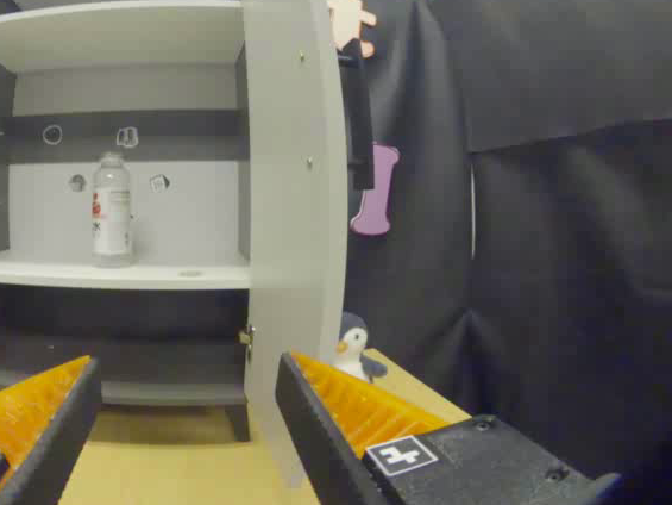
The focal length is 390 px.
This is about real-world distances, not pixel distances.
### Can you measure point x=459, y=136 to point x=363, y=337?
80.5 centimetres

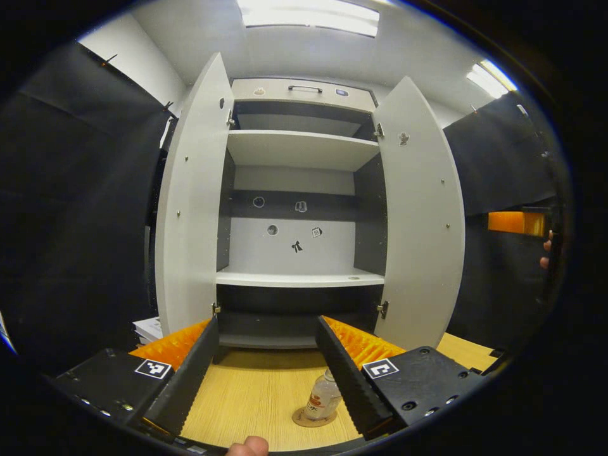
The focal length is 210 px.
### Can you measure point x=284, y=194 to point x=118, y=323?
104.5 centimetres

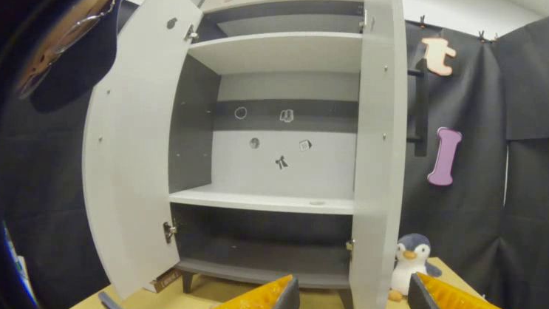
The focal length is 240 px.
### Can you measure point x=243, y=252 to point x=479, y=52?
151.5 centimetres

